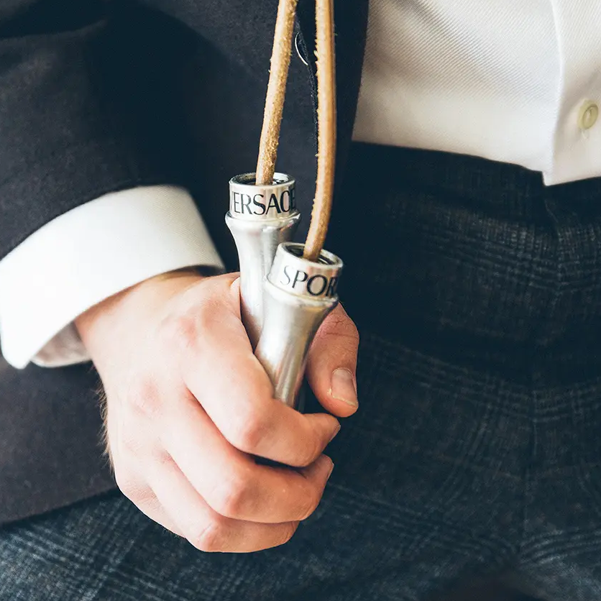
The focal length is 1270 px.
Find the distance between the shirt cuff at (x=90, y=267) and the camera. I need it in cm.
63.0 cm

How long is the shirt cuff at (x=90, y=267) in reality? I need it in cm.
11.6 cm

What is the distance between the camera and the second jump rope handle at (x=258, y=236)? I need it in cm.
50.3 cm

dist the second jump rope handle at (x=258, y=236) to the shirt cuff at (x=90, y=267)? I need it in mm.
151 mm

